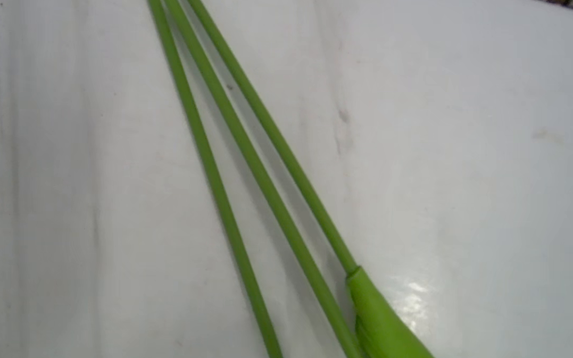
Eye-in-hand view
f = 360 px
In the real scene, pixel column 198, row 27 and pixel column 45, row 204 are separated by 9 centimeters, point to point.
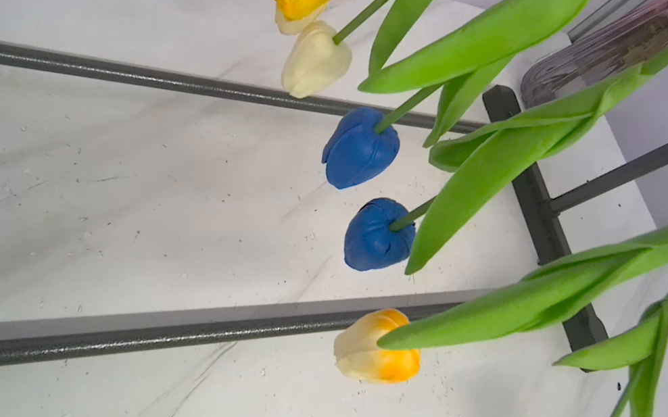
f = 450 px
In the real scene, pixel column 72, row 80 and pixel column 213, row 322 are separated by 20 centimeters, point to point.
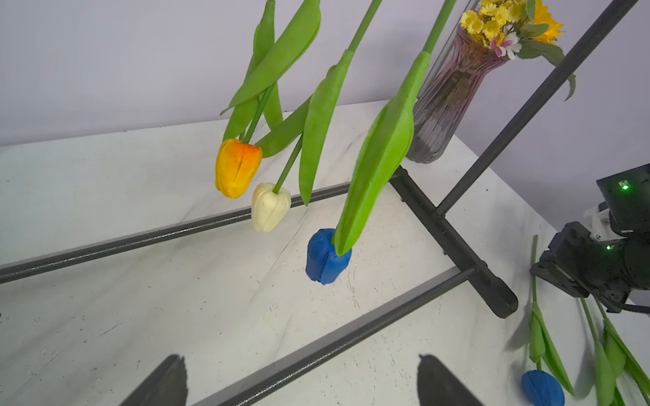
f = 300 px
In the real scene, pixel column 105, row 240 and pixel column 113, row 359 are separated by 13 centimeters, point to point.
